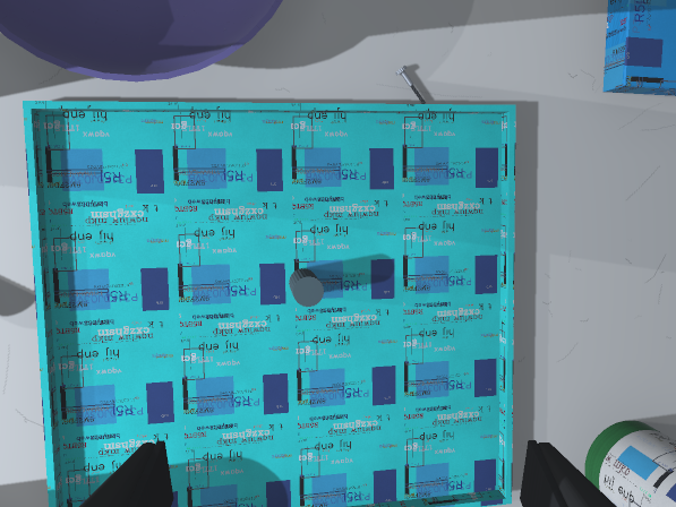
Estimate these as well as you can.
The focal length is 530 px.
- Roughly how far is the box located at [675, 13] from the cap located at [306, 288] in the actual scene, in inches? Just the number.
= 10.8
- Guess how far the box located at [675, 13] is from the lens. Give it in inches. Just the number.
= 12.3
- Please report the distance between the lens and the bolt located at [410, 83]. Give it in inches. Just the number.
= 12.1
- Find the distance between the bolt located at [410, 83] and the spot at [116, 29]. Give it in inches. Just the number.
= 6.4
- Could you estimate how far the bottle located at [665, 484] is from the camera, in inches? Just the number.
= 11.8
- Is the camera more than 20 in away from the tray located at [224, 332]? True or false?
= False.
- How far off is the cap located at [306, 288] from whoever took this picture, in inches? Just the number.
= 11.1
